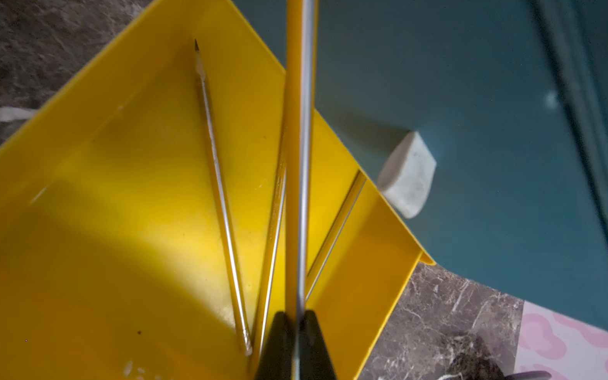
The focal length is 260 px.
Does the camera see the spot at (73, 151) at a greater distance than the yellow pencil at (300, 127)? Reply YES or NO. YES
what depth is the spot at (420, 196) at It's about 8.4 cm away.
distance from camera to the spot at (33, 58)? About 11.8 cm.
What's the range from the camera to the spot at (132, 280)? 14.5 cm, roughly.
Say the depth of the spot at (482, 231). About 10.2 cm from the camera.
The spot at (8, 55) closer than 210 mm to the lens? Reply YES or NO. YES
